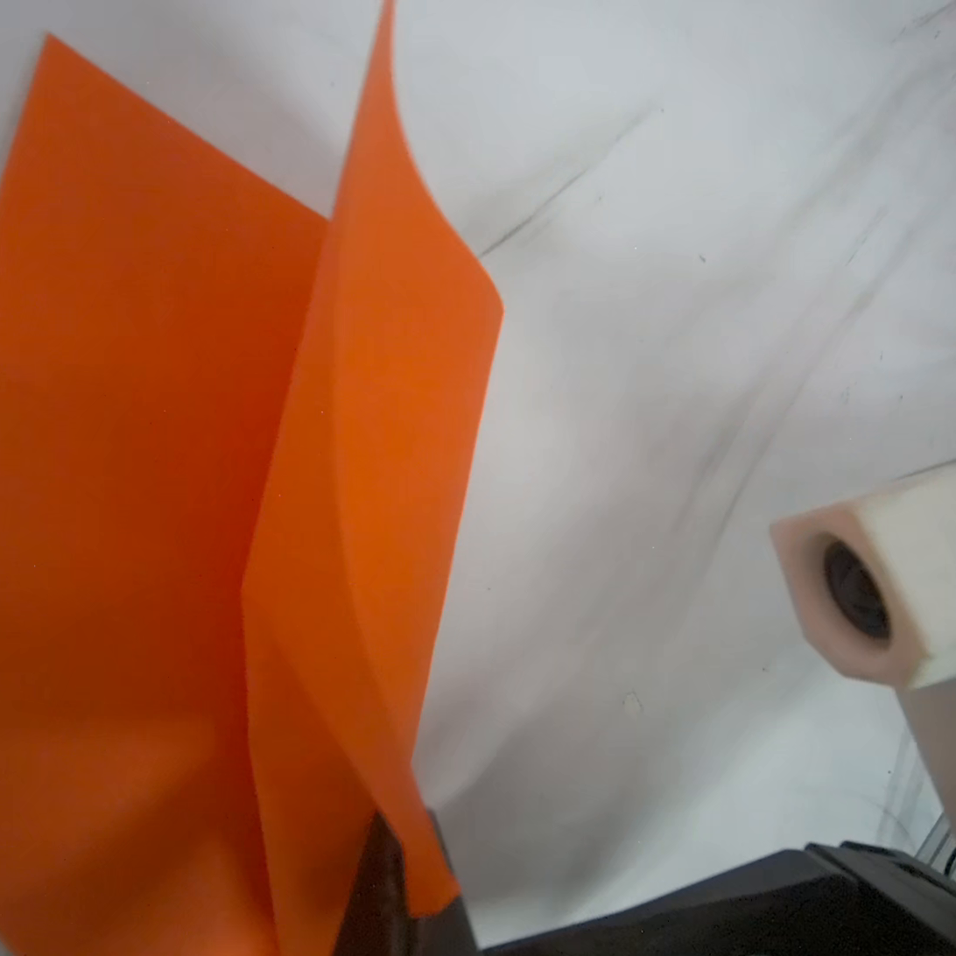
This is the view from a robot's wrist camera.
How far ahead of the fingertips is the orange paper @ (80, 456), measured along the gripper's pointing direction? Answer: 23 millimeters
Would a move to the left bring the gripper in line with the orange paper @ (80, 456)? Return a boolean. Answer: true
